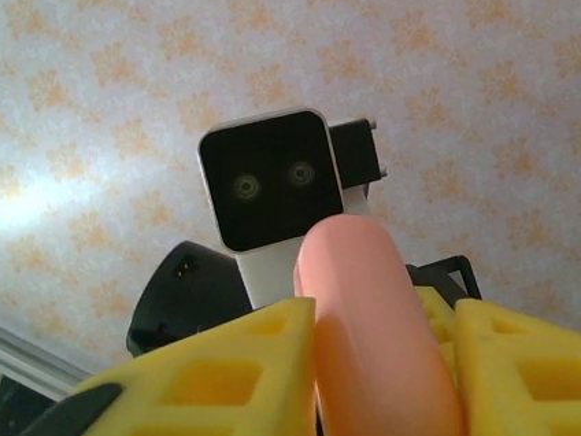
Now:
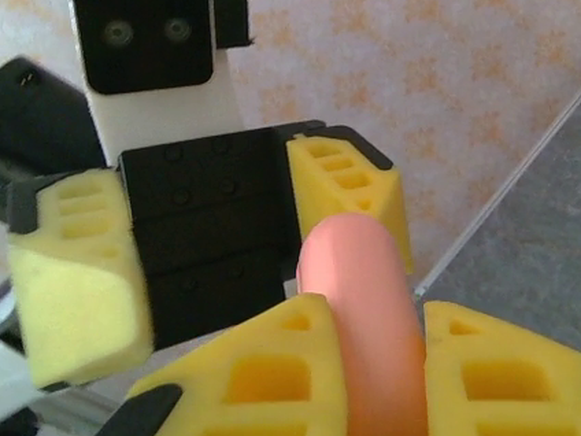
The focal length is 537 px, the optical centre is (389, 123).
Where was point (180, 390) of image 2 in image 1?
on the gripper
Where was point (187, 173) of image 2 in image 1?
hidden
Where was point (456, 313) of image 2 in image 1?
on the gripper
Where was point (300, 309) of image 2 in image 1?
on the gripper
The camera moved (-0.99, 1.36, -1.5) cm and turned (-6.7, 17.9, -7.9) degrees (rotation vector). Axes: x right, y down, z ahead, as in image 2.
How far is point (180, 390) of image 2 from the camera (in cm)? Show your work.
Same point in image 1: it moves with the camera, so can't triangulate
Estimated depth ≈ 6.2 cm
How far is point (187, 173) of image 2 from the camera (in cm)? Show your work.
Same point in image 1: hidden, so can't triangulate
Estimated depth ≈ 18.2 cm
